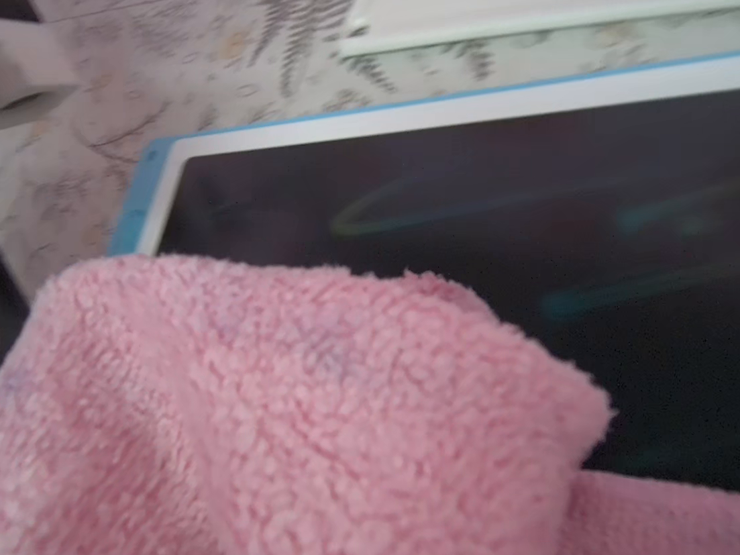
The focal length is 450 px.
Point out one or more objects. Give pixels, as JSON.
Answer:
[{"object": "bunched pink cloth", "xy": [286, 450]}]

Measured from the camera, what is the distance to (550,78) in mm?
161

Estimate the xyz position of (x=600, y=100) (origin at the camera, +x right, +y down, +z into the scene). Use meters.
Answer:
(0.064, -0.046, 0.139)

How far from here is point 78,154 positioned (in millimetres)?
217

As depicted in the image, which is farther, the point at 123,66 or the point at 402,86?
the point at 123,66

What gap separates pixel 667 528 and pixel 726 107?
0.10 meters

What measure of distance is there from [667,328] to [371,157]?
0.308 feet

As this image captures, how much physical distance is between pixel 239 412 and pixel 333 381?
0.052 feet

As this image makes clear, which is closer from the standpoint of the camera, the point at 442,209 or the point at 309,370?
the point at 309,370

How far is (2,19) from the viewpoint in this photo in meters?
0.14

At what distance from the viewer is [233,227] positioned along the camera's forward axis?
6.10 inches

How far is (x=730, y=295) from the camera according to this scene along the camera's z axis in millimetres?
110

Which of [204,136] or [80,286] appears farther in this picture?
[204,136]

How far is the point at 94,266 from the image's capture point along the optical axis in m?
0.08

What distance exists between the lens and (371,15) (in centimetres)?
19.7

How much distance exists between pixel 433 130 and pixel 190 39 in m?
0.15

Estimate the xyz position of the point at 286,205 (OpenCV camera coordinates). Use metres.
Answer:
(-0.029, -0.022, 0.153)

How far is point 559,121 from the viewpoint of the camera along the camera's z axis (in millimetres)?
141
